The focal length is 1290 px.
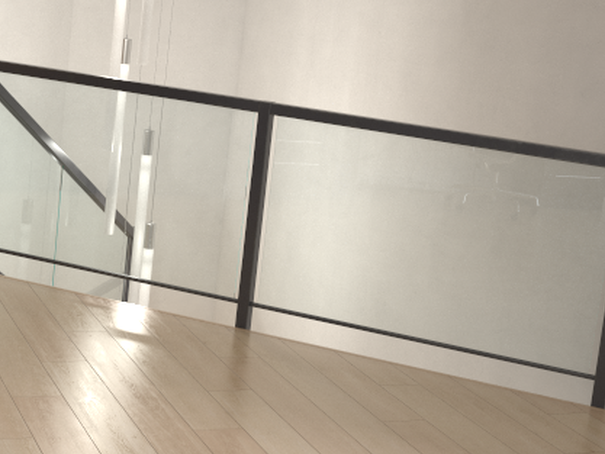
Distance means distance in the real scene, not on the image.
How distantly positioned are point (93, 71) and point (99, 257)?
308 cm

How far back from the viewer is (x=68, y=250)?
5964 mm

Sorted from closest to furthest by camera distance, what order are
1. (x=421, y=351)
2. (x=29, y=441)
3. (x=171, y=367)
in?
1. (x=29, y=441)
2. (x=171, y=367)
3. (x=421, y=351)

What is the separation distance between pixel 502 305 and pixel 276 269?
3.28 ft

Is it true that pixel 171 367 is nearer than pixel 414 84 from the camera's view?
Yes

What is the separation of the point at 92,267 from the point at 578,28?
95.6 inches

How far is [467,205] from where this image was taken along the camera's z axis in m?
5.24

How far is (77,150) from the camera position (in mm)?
5874

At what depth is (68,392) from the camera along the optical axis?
15.2ft

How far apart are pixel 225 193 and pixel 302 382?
1.01 meters

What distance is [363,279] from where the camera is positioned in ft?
17.9

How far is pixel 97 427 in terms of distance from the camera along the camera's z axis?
4.33 m

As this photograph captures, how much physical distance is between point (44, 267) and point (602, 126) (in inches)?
126

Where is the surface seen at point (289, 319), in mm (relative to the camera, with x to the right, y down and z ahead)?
(-82, 584, 8190)

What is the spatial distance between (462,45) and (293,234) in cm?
147

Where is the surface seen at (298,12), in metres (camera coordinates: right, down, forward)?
(-0.03, -1.38, 8.17)

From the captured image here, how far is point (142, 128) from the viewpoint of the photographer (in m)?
5.74

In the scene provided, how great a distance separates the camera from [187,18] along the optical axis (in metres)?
8.88

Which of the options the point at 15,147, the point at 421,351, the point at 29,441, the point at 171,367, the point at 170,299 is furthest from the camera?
the point at 170,299

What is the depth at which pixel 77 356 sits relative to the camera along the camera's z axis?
5042 millimetres

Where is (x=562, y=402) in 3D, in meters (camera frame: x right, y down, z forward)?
(1.03, 0.70, 5.15)

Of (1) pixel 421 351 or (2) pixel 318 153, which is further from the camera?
(1) pixel 421 351

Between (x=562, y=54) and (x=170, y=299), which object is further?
(x=170, y=299)
